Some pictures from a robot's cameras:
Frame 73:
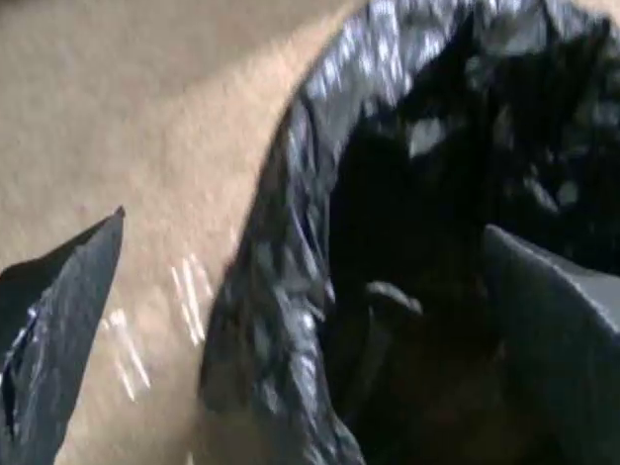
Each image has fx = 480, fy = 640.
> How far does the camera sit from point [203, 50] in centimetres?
It's 51.2 centimeters away.
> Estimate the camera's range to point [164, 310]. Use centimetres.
Point [164, 310] sits about 39.3 centimeters away.
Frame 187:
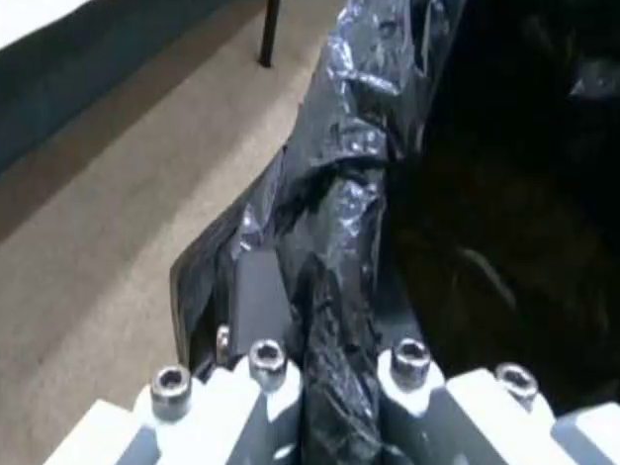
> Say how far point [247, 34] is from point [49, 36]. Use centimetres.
About 73.3 centimeters apart.
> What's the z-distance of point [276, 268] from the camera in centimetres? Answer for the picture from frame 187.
It's about 11.7 centimeters away.
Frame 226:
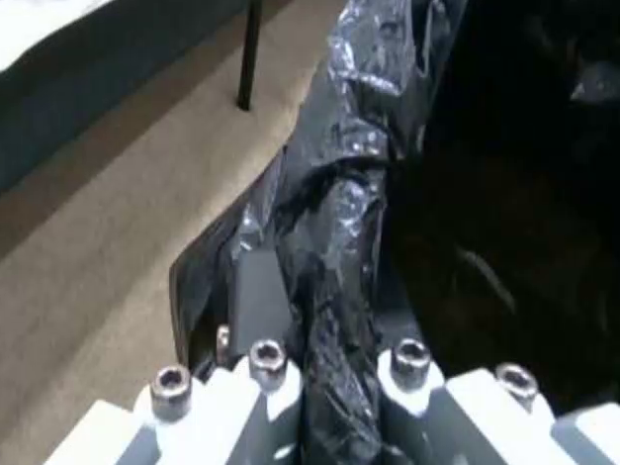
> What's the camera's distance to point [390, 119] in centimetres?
Maybe 12.7 centimeters.
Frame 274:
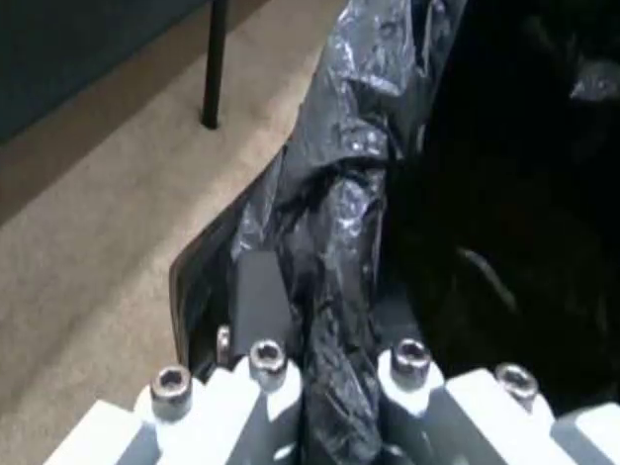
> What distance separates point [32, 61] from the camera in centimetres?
The depth is 34.5 centimeters.
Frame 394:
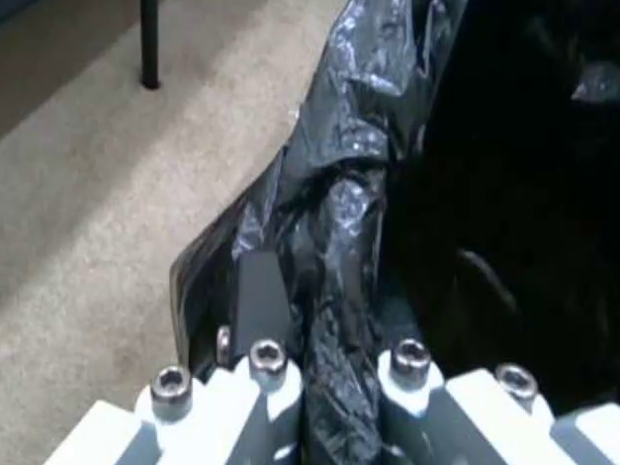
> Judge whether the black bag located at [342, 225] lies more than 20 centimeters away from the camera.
No.
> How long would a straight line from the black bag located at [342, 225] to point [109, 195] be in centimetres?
Around 52.1 centimeters.
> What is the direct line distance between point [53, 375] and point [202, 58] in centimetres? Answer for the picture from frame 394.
47.2 centimeters
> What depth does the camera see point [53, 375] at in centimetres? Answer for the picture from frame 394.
Somewhere near 42.9 centimeters.
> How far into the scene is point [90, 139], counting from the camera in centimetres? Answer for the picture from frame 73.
Its depth is about 42.2 centimeters.
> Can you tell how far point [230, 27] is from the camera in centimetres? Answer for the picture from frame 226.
Estimated at 109.3 centimeters.
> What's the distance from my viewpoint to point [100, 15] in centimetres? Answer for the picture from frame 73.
Maybe 47.4 centimeters.
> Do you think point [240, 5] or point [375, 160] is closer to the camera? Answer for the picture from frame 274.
That's point [375, 160].
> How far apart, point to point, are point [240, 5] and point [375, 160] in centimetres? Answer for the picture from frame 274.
My estimate is 96.3 centimeters.
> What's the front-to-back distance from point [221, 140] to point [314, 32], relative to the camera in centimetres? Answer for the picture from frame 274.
My estimate is 27.6 centimeters.
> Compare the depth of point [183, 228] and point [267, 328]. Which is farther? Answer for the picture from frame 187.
Point [183, 228] is the more distant one.
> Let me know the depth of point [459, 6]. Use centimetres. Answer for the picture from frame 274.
Looks like 14.1 centimeters.
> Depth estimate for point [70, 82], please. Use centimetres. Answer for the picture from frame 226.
I'd say 40.5 centimeters.
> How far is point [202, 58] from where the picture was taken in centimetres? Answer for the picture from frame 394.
Around 77.8 centimeters.
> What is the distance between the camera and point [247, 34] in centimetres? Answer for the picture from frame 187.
The depth is 108.1 centimeters.
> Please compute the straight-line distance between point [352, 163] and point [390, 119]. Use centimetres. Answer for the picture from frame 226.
Estimated: 1.6 centimeters.
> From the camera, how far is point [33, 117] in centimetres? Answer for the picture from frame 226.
37.6 centimeters or so.
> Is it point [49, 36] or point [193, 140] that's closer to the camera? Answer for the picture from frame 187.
Closer: point [49, 36]
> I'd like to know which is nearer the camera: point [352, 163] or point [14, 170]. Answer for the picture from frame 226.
point [352, 163]
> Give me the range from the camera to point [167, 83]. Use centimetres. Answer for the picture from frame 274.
About 79.1 centimeters.
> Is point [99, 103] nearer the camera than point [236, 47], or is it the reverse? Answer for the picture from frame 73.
That would be point [99, 103].
